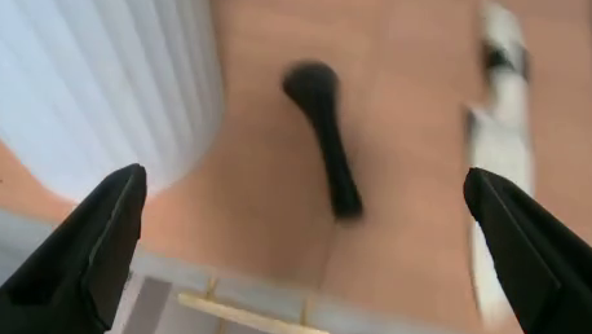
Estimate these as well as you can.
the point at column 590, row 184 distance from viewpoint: 35 centimetres.
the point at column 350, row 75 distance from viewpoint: 39 centimetres.
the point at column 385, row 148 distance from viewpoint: 35 centimetres.
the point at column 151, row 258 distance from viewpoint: 29 centimetres.
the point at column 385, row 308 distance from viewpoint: 28 centimetres.
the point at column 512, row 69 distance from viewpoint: 39 centimetres.
